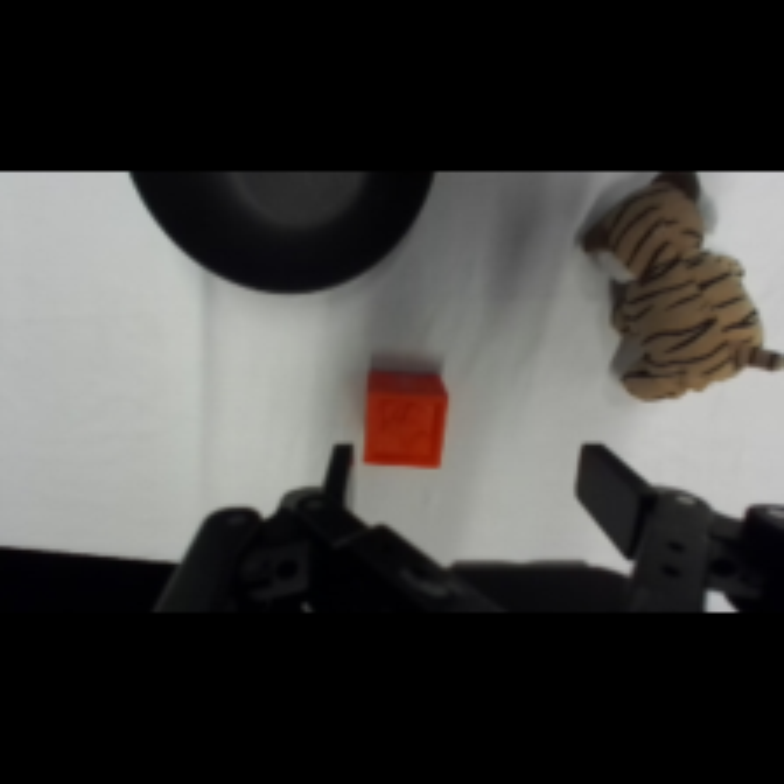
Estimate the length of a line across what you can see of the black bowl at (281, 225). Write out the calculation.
True size ≈ 13.8 cm
Edges: (166, 232), (404, 232)
Size in the image = 404 - 166 = 238 px
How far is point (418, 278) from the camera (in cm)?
31.2
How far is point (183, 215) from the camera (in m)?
0.257
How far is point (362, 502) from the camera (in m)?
0.374
